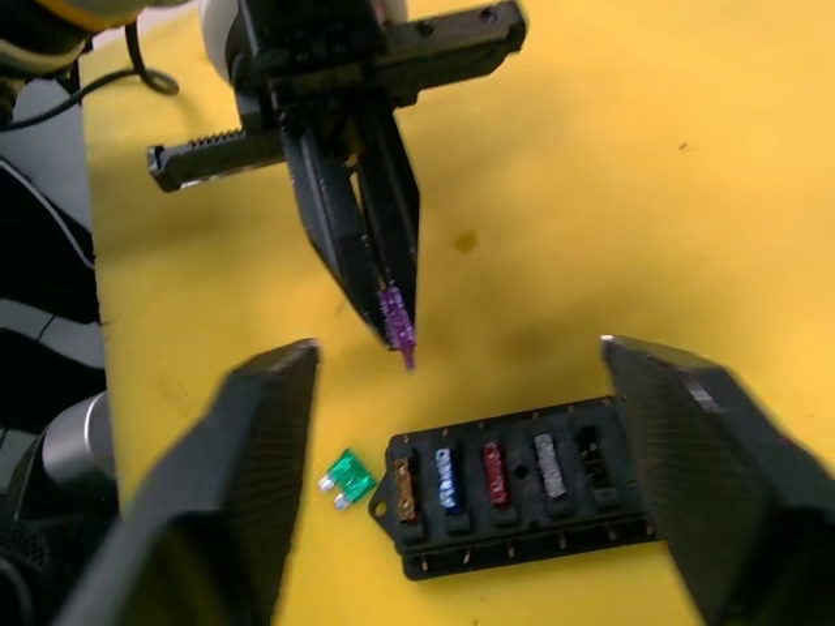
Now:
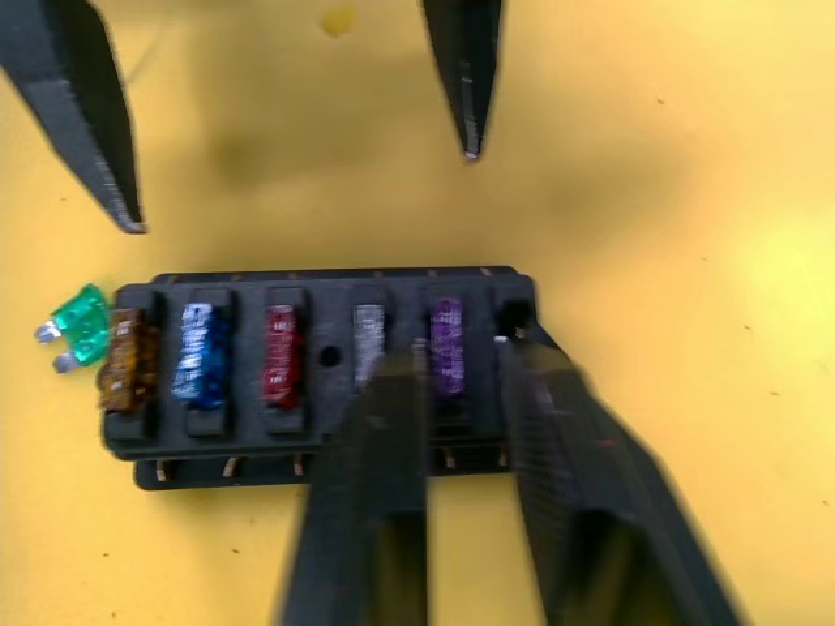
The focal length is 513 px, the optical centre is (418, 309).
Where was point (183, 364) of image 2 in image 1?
[442, 487]
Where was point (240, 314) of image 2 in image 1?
[464, 453]
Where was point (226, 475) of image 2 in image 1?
[465, 562]
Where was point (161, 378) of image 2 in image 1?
[421, 499]
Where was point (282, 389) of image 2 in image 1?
[502, 494]
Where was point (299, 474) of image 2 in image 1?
[512, 556]
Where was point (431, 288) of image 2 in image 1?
[576, 418]
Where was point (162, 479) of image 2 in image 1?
[425, 569]
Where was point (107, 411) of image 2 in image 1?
[401, 522]
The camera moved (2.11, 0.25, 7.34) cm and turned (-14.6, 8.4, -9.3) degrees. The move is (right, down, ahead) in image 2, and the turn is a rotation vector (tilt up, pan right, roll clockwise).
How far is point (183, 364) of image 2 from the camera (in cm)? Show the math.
In image 1: (442, 487)
Lens distortion: small
Corrected for the turn = (442, 487) rotated by (14.6, -8.4, 9.3) degrees = (350, 346)
Shift in x = 350 - 183 = 167 px
Pixels from centre = 350 - 418 = -68 px
Depth = (focal length · move right - pixels from centre · move ahead) / shift = (513 · 2.11 - (-68) · 7.34) / 167 = (1082.43 - (-499.12)) / 167 = 1581.55 / 167 = 9.5 cm
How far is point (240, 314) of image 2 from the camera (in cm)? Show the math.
In image 1: (464, 453)
Lens distortion: small
Corrected for the turn = (464, 453) rotated by (14.6, -8.4, 9.3) degrees = (376, 318)
Shift in x = 376 - 240 = 136 px
Pixels from centre = 376 - 418 = -42 px
Depth = (focal length · move right - pixels from centre · move ahead) / shift = (513 · 2.11 - (-42) · 7.34) / 136 = (1082.43 - (-308.28)) / 136 = 1390.71 / 136 = 10.2 cm
